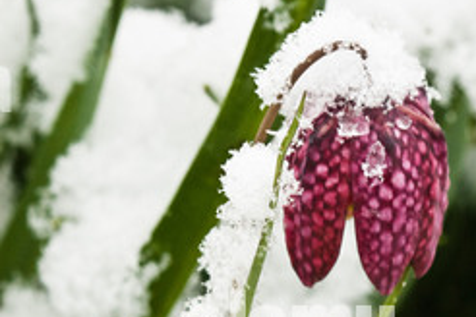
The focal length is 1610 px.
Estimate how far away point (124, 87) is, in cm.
43.7
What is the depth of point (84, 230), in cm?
40.2
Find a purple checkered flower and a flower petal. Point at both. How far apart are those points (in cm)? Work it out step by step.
Purple checkered flower: pixel (368, 190), depth ≈ 29.7 cm
Flower petal: pixel (399, 192), depth ≈ 29.7 cm
Gap in the image plane ≈ 0.6 cm
Depth gap = 29.7 - 29.7 = 0.0 cm
Total distance = √(gap in the image plane² + depth gap²) = √(0.6² + 0.0²) = 0.6 cm
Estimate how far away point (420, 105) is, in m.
0.303
